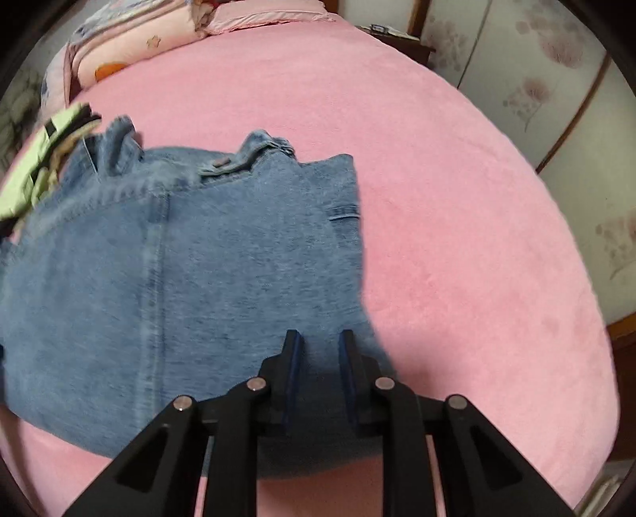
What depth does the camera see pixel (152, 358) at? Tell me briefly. The distance from the camera to pixel (152, 358) is 11.4 centimeters.
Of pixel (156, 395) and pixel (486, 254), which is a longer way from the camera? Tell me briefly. Between pixel (156, 395) and pixel (486, 254), the object deeper in the scene is pixel (486, 254).
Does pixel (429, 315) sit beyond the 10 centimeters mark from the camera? Yes.
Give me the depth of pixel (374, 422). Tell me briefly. The camera is separated from pixel (374, 422) by 6.4 centimeters.
